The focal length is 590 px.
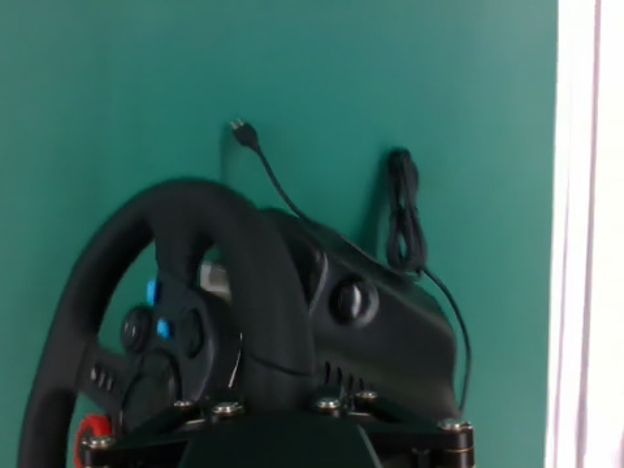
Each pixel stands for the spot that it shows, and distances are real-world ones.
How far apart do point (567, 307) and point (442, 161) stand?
0.550 feet

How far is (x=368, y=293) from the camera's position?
0.394 meters

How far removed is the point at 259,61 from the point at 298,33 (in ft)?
0.132

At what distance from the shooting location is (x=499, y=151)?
0.509 meters

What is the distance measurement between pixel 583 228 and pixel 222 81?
332 millimetres

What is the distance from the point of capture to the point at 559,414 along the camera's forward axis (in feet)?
1.728

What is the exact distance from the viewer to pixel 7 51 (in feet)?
1.594

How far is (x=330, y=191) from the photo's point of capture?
0.502 metres

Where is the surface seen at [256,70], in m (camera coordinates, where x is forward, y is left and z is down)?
(0.494, 0.047, -0.137)

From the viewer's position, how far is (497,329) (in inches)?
20.37

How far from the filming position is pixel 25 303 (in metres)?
0.497

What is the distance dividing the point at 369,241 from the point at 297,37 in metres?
0.182

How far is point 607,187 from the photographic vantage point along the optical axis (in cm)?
51.8

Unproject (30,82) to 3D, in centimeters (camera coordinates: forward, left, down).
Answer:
(48.8, 23.7, -12.8)

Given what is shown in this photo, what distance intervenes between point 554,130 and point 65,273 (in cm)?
43.5

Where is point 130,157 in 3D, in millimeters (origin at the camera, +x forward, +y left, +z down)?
(494, 154, -65)

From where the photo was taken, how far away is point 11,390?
50.0cm

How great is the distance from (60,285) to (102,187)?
92mm
